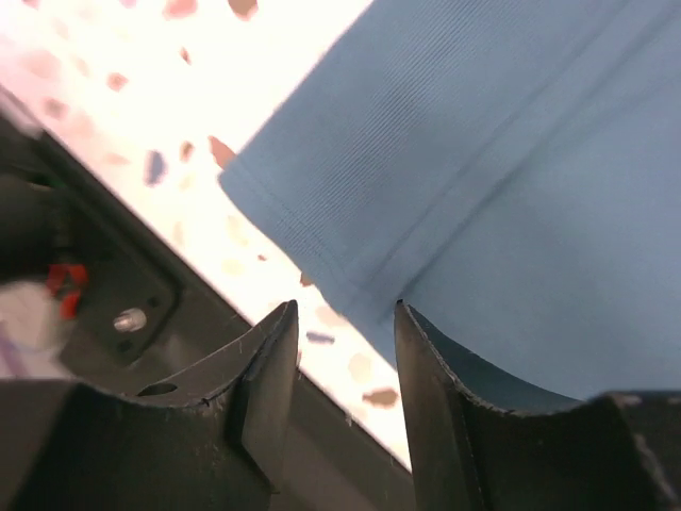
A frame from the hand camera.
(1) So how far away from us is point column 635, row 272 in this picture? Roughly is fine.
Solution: 18 cm
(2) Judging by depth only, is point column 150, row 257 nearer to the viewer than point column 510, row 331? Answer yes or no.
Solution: no
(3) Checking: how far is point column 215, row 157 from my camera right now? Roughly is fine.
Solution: 22 cm
